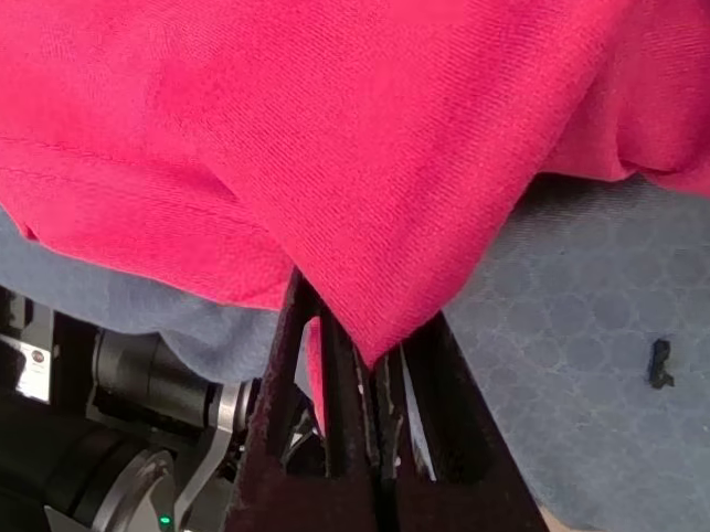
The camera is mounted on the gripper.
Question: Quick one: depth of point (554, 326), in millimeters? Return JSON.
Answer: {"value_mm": 161}

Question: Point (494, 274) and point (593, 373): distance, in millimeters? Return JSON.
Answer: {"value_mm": 34}

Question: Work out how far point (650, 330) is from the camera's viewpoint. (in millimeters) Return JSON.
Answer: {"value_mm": 158}

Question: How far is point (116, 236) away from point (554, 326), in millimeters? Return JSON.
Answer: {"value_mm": 100}

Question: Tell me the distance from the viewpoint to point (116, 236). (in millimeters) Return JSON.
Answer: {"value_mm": 158}

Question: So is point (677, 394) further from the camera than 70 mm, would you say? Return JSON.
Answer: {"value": true}

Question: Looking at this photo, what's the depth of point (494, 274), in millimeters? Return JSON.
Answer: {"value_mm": 157}

